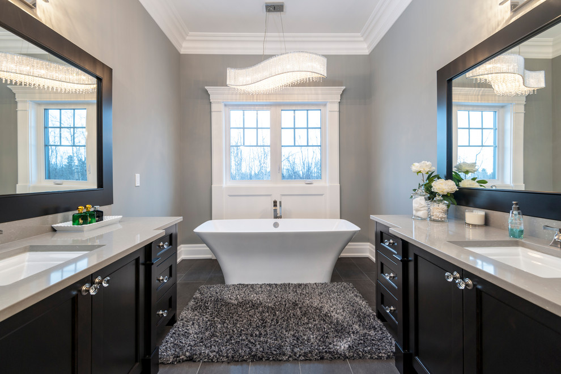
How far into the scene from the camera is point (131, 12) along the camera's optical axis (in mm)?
2199

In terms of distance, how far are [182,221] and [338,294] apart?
7.07ft

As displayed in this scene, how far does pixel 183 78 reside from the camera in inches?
133

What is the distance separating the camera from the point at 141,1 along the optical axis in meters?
2.37

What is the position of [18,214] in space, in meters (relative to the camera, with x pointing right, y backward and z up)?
(-1.19, -1.19, -0.12)

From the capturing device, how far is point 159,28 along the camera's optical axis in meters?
2.76

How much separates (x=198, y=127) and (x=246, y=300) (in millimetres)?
2249

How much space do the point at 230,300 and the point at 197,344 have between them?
54 centimetres

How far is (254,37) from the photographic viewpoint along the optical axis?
3285 mm

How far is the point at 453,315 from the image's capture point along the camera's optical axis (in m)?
1.02

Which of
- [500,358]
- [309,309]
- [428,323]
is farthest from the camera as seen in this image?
[309,309]

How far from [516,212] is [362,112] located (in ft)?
8.22

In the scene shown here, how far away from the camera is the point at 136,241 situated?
4.05 ft

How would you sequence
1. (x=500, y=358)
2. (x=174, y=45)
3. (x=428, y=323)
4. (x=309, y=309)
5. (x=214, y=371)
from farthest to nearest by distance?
(x=174, y=45) > (x=309, y=309) > (x=214, y=371) > (x=428, y=323) > (x=500, y=358)

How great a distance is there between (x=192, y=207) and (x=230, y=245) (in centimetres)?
130

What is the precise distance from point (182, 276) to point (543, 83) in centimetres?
313

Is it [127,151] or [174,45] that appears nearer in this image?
[127,151]

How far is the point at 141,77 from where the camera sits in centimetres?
237

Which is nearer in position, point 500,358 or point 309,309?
point 500,358

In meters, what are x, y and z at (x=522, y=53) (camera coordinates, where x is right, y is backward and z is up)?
(1.20, -1.30, 0.66)

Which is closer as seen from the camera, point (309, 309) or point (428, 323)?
point (428, 323)

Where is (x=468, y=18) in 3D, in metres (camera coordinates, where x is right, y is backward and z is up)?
(1.22, -1.70, 1.09)

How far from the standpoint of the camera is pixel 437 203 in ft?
5.57
